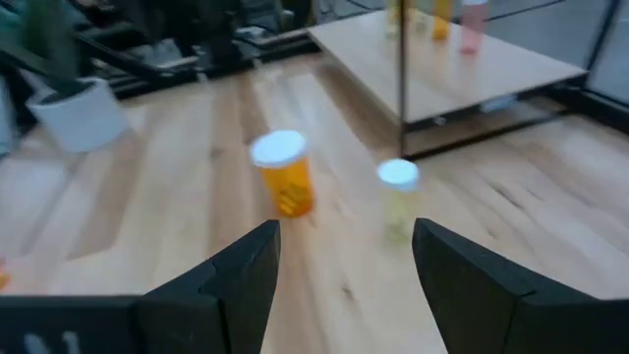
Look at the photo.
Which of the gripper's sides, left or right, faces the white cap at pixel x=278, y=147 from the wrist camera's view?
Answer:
left
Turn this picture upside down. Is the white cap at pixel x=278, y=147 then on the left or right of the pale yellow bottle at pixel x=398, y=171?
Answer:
right
